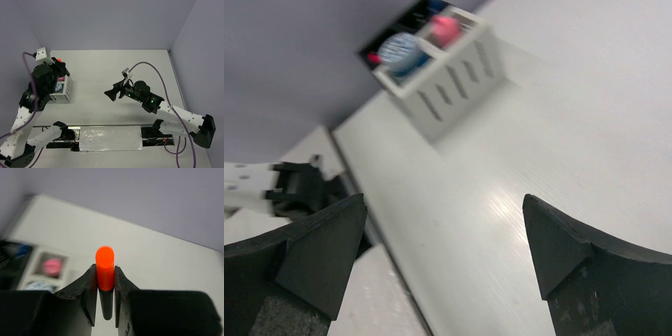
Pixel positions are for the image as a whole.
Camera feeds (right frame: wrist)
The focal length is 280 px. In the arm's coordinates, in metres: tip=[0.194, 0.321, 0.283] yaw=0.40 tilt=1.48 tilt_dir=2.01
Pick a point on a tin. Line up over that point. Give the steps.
Tin: pixel (398, 49)
Going straight down, the gripper lands at: (531, 287)
Gap right in the picture ≈ -0.123 m
Gap up in the picture ≈ 0.327 m
Picture right, in the arm's axes = (cos(yaw), sin(yaw)) = (cos(0.40), sin(0.40)) = (0.921, 0.389)
Picture up, in the arm's axes = (-sin(yaw), cos(yaw)) = (-0.389, 0.921)
Move = gap right * picture right + gap up * picture up = -0.123 * (0.921, 0.389) + 0.327 * (-0.389, 0.921) = (-0.240, 0.253) m
Goal = tip + move = (0.194, 0.321) + (-0.240, 0.253) = (-0.046, 0.574) m
Length of the move = sqrt((-0.240)^2 + 0.253^2) = 0.349 m
Lined up before the move (within 0.02 m)? 0.349 >= 0.02, so no
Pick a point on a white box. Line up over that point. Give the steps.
White box: pixel (455, 83)
Going straight down, the gripper lands at: (531, 287)
Gap right in the picture ≈ -0.063 m
Gap up in the picture ≈ 0.313 m
Picture right, in the arm's axes = (cos(yaw), sin(yaw)) = (cos(0.40), sin(0.40)) = (0.921, 0.389)
Picture up, in the arm's axes = (-sin(yaw), cos(yaw)) = (-0.389, 0.921)
Move = gap right * picture right + gap up * picture up = -0.063 * (0.921, 0.389) + 0.313 * (-0.389, 0.921) = (-0.180, 0.264) m
Goal = tip + move = (0.194, 0.321) + (-0.180, 0.264) = (0.014, 0.585) m
Length of the move = sqrt((-0.180)^2 + 0.264^2) = 0.320 m
Lined up before the move (within 0.02 m)? 0.320 >= 0.02, so no
